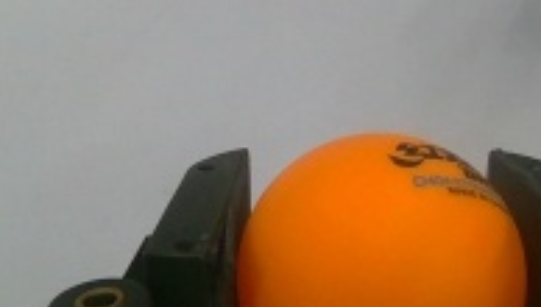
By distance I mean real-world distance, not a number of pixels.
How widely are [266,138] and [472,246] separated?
192 mm

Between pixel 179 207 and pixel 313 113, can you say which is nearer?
pixel 179 207

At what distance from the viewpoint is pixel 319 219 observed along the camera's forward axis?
8.1 centimetres

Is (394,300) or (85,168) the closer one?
(394,300)

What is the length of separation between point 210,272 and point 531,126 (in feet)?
0.819

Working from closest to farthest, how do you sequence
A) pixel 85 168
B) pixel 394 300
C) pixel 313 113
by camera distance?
pixel 394 300 → pixel 85 168 → pixel 313 113

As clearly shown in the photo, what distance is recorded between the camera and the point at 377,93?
28.5cm

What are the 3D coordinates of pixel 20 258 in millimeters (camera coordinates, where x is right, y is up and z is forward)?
(-93, -40, 230)

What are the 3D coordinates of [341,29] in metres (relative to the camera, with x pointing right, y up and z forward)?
(0.036, 0.061, 0.303)

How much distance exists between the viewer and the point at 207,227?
8.1cm

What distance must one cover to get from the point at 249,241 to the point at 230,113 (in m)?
0.186

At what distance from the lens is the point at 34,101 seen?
265 millimetres

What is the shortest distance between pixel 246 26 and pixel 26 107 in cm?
10.6

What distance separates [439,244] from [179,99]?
0.209 meters

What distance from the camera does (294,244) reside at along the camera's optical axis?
81 millimetres

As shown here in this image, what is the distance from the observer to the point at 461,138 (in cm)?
27.8

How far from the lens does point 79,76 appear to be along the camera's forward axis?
0.897ft

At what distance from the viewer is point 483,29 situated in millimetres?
313

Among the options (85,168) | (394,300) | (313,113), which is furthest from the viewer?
(313,113)

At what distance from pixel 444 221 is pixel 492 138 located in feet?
0.714

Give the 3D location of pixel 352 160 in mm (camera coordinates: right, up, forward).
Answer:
(12, -1, 86)

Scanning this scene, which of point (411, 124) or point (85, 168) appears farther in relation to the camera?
point (411, 124)

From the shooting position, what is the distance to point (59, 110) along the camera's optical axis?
0.265 meters
